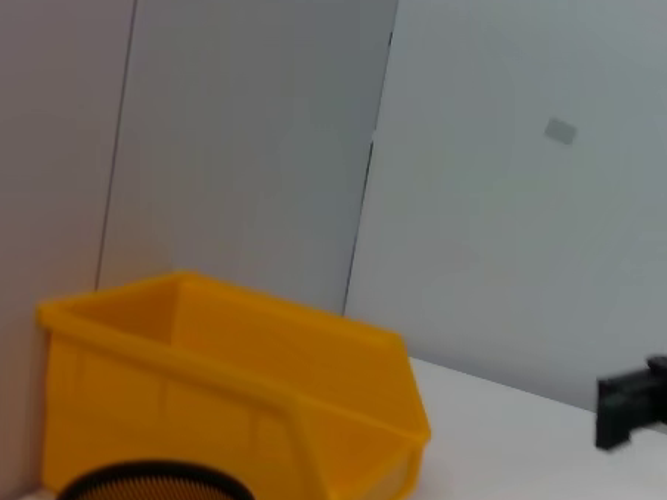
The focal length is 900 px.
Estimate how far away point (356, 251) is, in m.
1.01
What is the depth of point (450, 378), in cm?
91.3
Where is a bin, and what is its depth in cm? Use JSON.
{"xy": [233, 404], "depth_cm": 50.3}
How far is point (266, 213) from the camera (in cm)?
79.8
